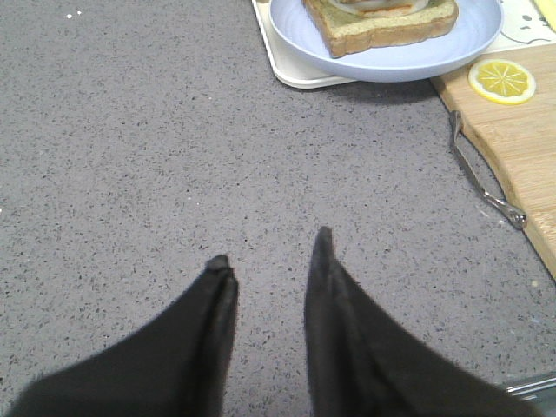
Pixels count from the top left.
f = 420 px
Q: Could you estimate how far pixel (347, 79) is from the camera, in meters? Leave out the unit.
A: 0.403
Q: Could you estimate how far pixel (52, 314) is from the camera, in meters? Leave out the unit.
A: 0.290
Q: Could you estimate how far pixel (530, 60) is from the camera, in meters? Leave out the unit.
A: 0.406
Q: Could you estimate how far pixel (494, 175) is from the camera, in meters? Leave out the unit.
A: 0.339
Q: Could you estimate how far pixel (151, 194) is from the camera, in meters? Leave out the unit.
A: 0.347
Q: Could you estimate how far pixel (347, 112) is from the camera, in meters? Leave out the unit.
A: 0.394
